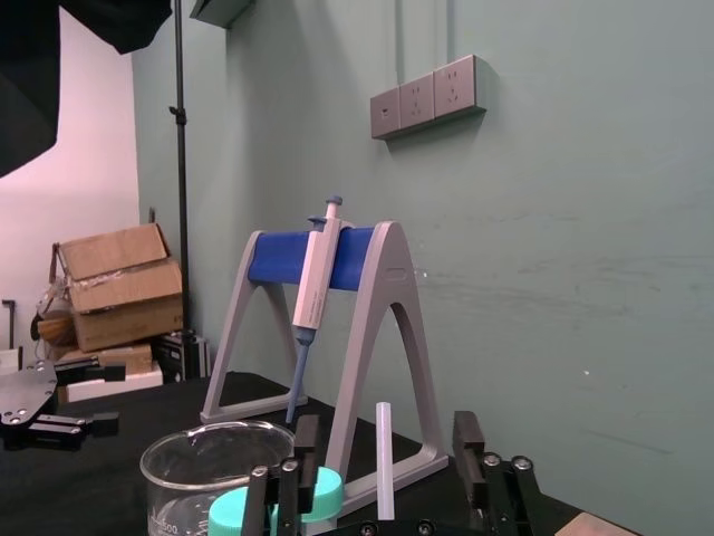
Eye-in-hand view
Locate any rod and estimate the distance from the camera (millimetres).
(385, 460), 189 mm
Judging from the image, how far is the point at (600, 58) from the point at (474, 17)? (Unit: millimetres) A rough figure will do.
251
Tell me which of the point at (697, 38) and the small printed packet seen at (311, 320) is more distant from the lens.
Small printed packet not visible
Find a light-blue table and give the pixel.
Not in view
What's the depth of the point at (27, 204) in this frame? (Unit: millimetres) A rough figure will do.
2220
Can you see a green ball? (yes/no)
No
